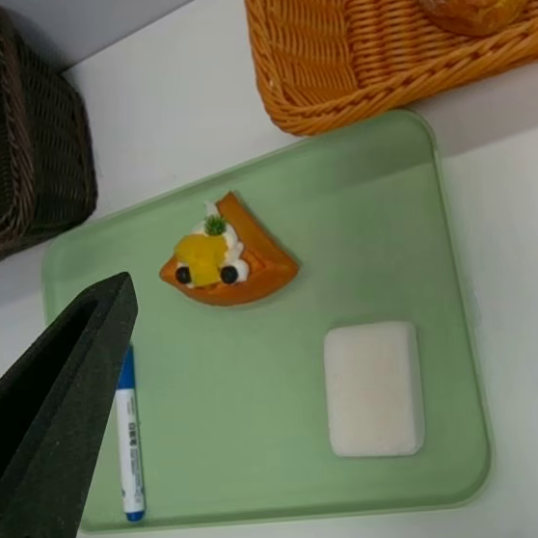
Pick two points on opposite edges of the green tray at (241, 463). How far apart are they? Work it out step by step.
True size ≈ 27.0 cm
Edge pixels: (231, 170), (291, 516)
Apparent size = √((291 − 231)² + (516 − 170)²) = 351 px
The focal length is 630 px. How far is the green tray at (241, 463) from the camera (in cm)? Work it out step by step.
Depth = focal length × true size / apparent size = 630 × 27.0 / 351 = 48.5 cm
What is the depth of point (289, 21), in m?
0.41
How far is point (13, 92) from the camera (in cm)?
47.8
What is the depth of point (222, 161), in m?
0.51
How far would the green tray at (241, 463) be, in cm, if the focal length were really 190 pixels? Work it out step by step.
Depth = focal length × true size / apparent size = 190 × 27.0 / 351 = 14.6 cm
